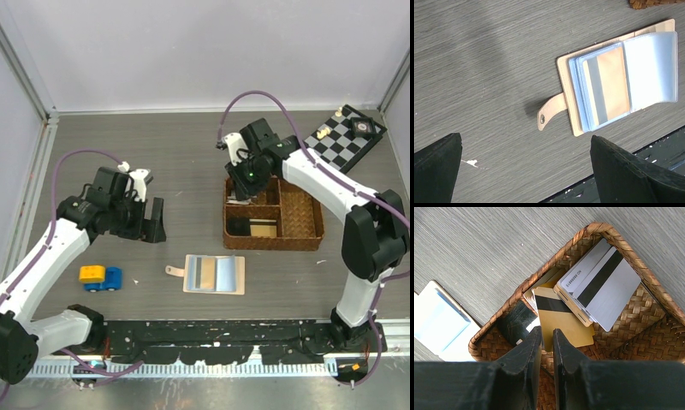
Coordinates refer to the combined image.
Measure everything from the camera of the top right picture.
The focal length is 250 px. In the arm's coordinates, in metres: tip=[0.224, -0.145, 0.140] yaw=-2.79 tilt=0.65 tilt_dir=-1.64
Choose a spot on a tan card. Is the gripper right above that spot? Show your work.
Tan card: at (608, 80)
Spot straight below the gripper: (490, 92)
Offset right in the picture ≈ 0.139 m
Offset up in the picture ≈ 0.008 m
Picture right, in the arm's axes = (cos(yaw), sin(yaw)) = (cos(-2.79), sin(-2.79)) = (-0.939, -0.344)
Picture up, in the arm's axes = (-sin(yaw), cos(yaw)) = (0.344, -0.939)
Move = offset right · picture right + offset up · picture up = 0.139 · (-0.939, -0.344) + 0.008 · (0.344, -0.939) = (-0.128, -0.055) m
Target = tip + move = (0.224, -0.145) + (-0.128, -0.055) = (0.096, -0.200) m
Length of the move = √((-0.128)² + (-0.055)²) = 0.139 m
Lined up (within 0.02 m)? 0.139 ≥ 0.02, so no
